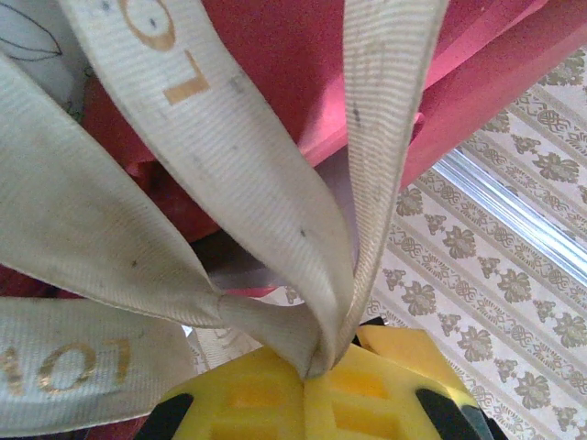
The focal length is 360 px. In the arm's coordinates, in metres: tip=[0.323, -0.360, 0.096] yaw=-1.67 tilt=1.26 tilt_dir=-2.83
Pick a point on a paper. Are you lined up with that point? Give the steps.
Paper: at (293, 55)
Going straight down, the gripper lands at: (219, 285)
Offset right in the image ≈ 0.052 m
Offset up in the image ≈ 0.026 m
Image right, in the arm's axes = (cos(yaw), sin(yaw)) = (cos(-1.67), sin(-1.67)) = (-0.099, -0.995)
Image up, in the arm's axes = (-sin(yaw), cos(yaw)) = (0.995, -0.099)
Move = offset right * image right + offset up * image up = 0.052 * (-0.099, -0.995) + 0.026 * (0.995, -0.099) = (0.021, -0.054) m
Goal = tip + move = (0.323, -0.360) + (0.021, -0.054) = (0.344, -0.414) m
Length of the move = sqrt(0.021^2 + (-0.054)^2) = 0.058 m
Lined up (within 0.02 m)? 0.058 >= 0.02, so no
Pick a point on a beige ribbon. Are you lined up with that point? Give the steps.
Beige ribbon: at (230, 183)
Going straight down, the gripper lands at: (219, 285)
Offset right in the image ≈ 0.023 m
Offset up in the image ≈ 0.034 m
Image right, in the arm's axes = (cos(yaw), sin(yaw)) = (cos(-1.67), sin(-1.67)) = (-0.099, -0.995)
Image up, in the arm's axes = (-sin(yaw), cos(yaw)) = (0.995, -0.099)
Move = offset right * image right + offset up * image up = 0.023 * (-0.099, -0.995) + 0.034 * (0.995, -0.099) = (0.032, -0.026) m
Goal = tip + move = (0.323, -0.360) + (0.032, -0.026) = (0.355, -0.386) m
Length of the move = sqrt(0.032^2 + (-0.026)^2) = 0.041 m
Lined up (within 0.02 m)? 0.041 >= 0.02, so no
